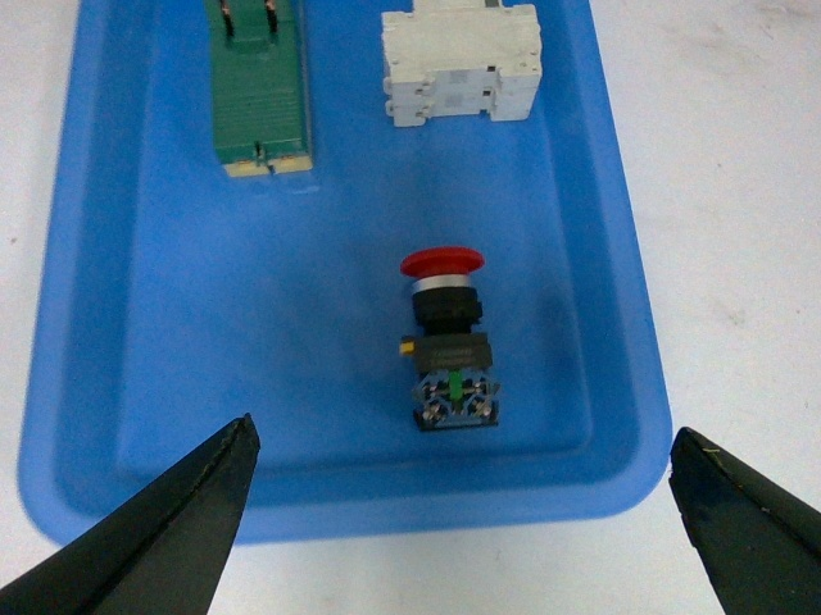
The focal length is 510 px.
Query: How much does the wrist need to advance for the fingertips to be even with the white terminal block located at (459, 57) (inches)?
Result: Around 7.7 in forward.
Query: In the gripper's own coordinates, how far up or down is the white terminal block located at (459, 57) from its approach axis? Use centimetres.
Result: The gripper should go 5.5 cm up.
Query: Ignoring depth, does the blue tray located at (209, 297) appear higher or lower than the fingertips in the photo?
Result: The blue tray located at (209, 297) is higher in the photo.
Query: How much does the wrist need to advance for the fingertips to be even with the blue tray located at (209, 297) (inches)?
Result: Around 5.7 in forward.
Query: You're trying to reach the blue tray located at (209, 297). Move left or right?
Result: It's left for the blue tray located at (209, 297).
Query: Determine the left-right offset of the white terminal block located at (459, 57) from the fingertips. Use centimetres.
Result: Around 1.5 cm to the right.
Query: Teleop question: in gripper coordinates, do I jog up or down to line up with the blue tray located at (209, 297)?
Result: Move the gripper down.
